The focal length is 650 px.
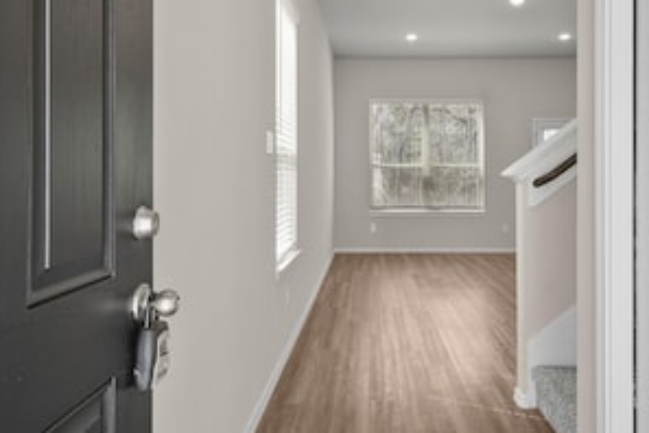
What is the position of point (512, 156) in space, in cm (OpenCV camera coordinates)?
(266, -86, 896)

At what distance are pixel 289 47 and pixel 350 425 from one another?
2.53 metres

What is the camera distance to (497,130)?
896cm

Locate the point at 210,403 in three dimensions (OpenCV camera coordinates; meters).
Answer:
(-0.35, 0.57, 2.08)

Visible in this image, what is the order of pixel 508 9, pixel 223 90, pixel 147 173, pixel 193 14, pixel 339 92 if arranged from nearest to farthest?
1. pixel 147 173
2. pixel 193 14
3. pixel 223 90
4. pixel 508 9
5. pixel 339 92

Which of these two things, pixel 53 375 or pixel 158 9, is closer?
pixel 53 375

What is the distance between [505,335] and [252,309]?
2.22 m

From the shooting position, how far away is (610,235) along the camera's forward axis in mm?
1642

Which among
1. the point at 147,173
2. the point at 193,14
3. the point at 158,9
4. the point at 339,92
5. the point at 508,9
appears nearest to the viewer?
the point at 147,173

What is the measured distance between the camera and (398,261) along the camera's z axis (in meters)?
8.39

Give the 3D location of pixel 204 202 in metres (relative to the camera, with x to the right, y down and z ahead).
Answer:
(-0.36, -0.05, 1.98)

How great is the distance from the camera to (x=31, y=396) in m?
0.70

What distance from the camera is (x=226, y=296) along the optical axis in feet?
7.52

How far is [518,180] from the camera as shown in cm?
289

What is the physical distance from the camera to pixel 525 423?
2.82 metres

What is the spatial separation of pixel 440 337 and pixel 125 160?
12.2 feet

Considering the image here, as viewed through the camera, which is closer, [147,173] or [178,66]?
[147,173]

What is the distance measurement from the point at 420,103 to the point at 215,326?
7370mm

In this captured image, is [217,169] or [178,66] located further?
[217,169]

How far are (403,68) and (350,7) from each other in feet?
9.39

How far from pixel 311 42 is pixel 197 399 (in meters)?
4.17

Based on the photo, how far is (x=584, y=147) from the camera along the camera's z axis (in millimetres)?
1818

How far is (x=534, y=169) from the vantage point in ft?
9.33
